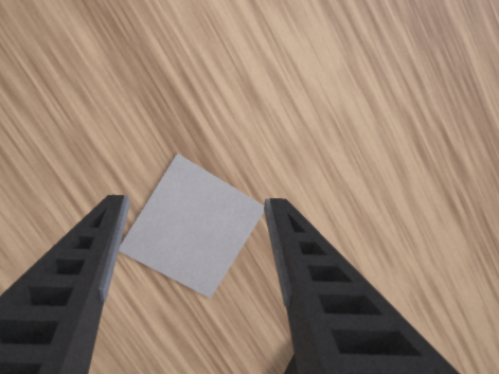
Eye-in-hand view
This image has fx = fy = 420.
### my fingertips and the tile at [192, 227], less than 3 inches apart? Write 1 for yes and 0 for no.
0

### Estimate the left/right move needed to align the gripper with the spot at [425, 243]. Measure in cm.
Best guess: 15.4 centimetres to the right.

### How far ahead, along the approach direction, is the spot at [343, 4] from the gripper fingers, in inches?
It's 6.5 inches.

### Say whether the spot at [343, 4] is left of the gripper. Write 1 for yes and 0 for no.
0

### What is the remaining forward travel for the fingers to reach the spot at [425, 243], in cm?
Roughly 12.6 centimetres ahead of the tips.

